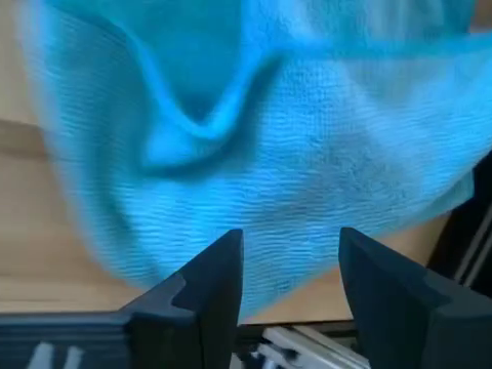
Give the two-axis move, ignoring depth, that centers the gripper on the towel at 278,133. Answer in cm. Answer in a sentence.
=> Translate 0.3 cm left and 2.7 cm up.
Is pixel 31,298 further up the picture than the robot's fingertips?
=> No.
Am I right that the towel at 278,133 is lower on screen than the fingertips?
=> No.
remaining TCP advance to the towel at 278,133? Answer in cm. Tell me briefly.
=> 4.3 cm or so.
